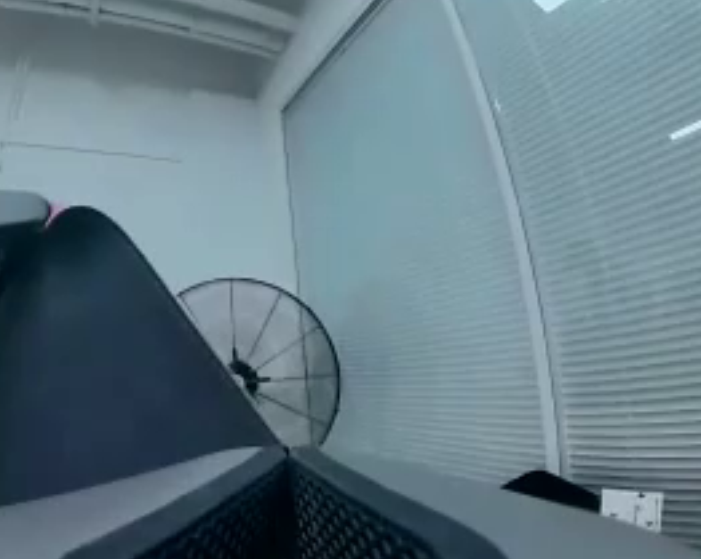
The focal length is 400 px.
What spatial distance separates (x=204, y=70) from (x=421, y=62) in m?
1.41

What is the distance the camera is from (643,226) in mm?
691

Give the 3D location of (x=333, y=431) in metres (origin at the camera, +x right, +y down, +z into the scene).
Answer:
(-0.059, 0.577, 1.499)

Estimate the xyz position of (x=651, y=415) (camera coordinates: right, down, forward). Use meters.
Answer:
(0.564, 0.259, 0.669)

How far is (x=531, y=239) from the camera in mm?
895

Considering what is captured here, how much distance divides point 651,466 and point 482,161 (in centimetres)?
76.9

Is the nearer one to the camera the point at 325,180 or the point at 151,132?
the point at 325,180

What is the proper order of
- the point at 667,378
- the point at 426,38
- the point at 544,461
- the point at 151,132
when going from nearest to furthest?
the point at 667,378 → the point at 544,461 → the point at 426,38 → the point at 151,132

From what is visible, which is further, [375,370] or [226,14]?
[226,14]

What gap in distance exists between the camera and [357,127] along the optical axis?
141.8 centimetres

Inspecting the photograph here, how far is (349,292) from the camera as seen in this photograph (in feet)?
4.75

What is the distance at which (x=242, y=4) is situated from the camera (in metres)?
1.60

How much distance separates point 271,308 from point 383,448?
23.77 inches

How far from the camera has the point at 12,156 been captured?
134.1 cm

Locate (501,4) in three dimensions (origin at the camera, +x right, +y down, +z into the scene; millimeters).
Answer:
(413, -707, 907)

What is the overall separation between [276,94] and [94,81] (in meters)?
0.93

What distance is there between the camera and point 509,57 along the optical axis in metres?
0.91

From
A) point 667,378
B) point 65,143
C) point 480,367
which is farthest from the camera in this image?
point 65,143

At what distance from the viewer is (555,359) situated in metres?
0.84

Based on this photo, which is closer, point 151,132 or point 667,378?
point 667,378

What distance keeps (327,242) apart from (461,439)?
2.819 feet

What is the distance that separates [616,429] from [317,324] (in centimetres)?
97.0

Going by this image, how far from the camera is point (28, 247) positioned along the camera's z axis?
236 mm
